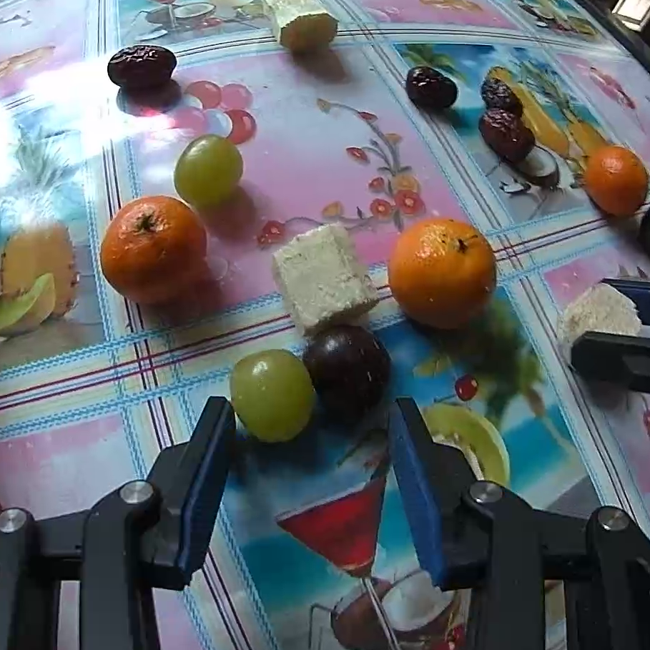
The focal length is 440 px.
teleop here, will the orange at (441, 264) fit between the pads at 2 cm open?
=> no
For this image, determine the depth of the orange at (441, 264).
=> 12.6 cm
